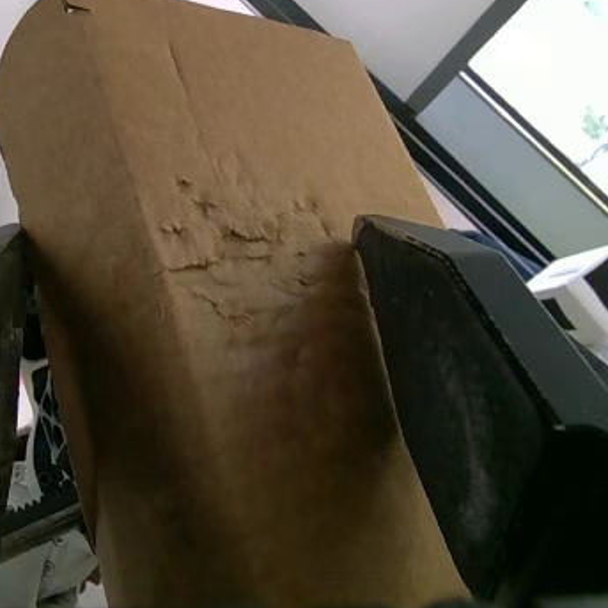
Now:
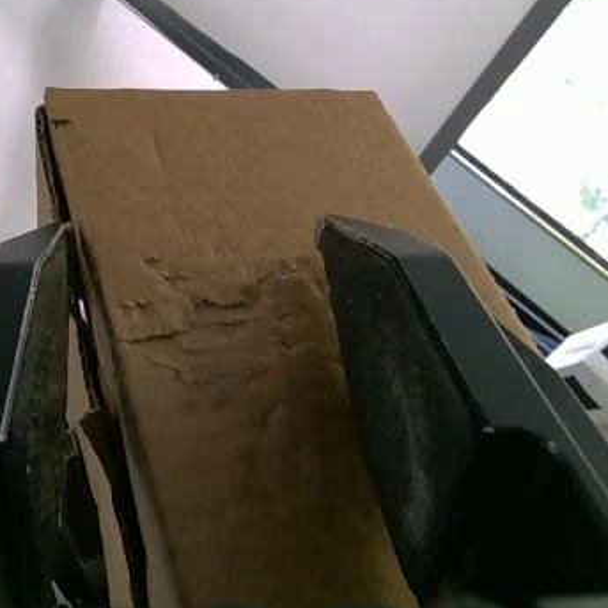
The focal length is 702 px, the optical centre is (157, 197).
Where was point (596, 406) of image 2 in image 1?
[572, 328]
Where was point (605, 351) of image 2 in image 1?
[587, 277]
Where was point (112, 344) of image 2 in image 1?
moved
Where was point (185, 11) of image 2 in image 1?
out of view
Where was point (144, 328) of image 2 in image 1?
moved
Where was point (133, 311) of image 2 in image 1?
moved
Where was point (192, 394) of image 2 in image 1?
moved
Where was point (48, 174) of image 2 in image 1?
moved
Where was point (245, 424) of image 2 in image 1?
moved
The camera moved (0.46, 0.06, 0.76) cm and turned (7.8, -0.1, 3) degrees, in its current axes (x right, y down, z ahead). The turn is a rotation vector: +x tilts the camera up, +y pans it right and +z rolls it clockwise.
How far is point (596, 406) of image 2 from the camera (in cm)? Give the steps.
Same point in image 1: (572, 328)
Lens distortion: small
With the camera's turn undone = (572, 328) rotated by (-7.8, 0.1, -3) degrees = (597, 407)
Parallax in x = 597 - 596 = 1 px, too small to triangulate
Depth by eye: about 53.6 cm
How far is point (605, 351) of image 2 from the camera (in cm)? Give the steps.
Same point in image 1: (587, 277)
Lens distortion: small
With the camera's turn undone = (587, 277) rotated by (-7.8, 0.1, -3) degrees = (605, 353)
Parallax in y = 353 - 351 = 2 px, too small to triangulate
Depth by eye: about 53.2 cm
